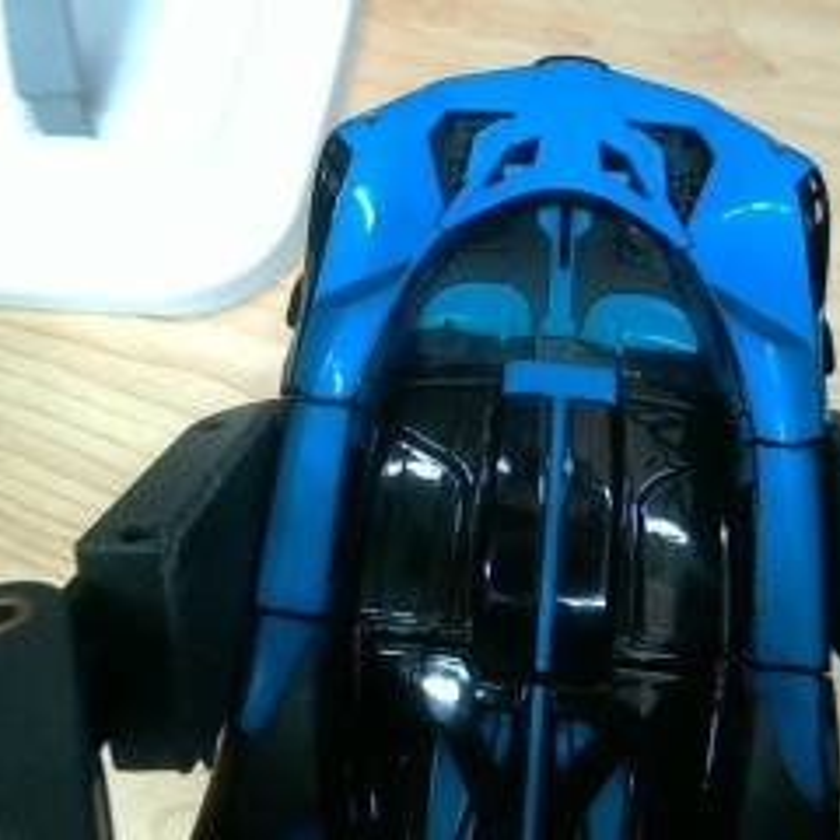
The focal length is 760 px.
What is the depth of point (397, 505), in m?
0.086
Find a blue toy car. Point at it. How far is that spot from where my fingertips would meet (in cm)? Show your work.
Where the fingertips would meet: pixel (517, 463), depth ~ 11.2 cm
Blue toy car: pixel (537, 656), depth ~ 7.8 cm
Ahead = object depth - fingertip depth = 7.8 - 11.2 = -3.4 cm
Right of the fingertips ~ -0.1 cm
Down from the fingertips ~ 1.8 cm
Distance = sqrt(ahead**2 + right**2 + down**2) = sqrt((-3.4)**2 + (-0.1)**2 + 1.8**2) = 3.8 cm
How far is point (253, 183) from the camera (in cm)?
25.8
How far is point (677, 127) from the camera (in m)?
0.096
